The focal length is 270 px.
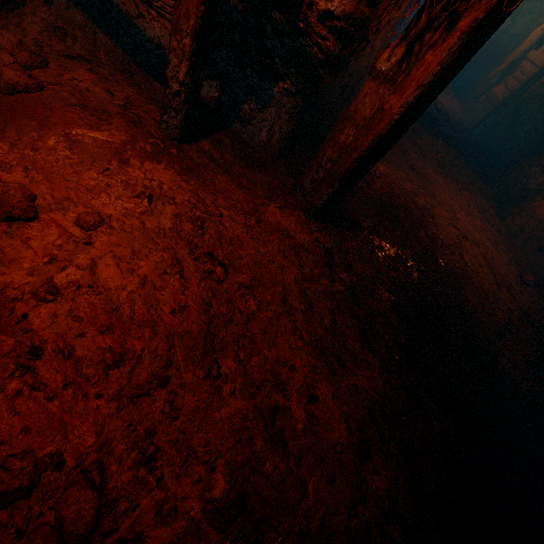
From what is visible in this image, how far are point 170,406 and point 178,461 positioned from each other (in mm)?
294

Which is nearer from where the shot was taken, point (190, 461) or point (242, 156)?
point (190, 461)

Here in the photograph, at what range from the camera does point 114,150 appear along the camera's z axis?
2135 millimetres

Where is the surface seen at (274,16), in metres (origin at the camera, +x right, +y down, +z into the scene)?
(0.03, -2.31, 2.46)

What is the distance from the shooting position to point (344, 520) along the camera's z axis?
1576mm

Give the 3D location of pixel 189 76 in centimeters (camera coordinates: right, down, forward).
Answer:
(-67, -158, 220)

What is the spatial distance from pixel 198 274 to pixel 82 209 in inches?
35.2

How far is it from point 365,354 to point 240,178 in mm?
2175

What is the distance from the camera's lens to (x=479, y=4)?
4.95 ft

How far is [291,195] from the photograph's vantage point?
300 cm

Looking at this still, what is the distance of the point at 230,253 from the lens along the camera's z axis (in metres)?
2.37

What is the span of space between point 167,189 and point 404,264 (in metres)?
2.94

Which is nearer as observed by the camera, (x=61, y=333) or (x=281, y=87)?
(x=61, y=333)

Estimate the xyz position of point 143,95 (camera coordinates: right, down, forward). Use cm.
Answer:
(-133, -183, 282)

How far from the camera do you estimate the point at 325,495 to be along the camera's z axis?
5.32 feet

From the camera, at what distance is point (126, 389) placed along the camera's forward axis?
5.21 feet

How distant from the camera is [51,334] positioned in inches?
59.8

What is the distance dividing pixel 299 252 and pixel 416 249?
1988 millimetres

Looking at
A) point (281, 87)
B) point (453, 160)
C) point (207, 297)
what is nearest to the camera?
point (207, 297)

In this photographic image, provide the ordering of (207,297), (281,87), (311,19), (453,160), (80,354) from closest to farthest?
(80,354) < (207,297) < (311,19) < (281,87) < (453,160)

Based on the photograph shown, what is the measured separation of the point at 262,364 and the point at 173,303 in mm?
787

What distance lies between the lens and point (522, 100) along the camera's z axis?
8242 mm

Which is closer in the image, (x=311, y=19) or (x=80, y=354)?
(x=80, y=354)
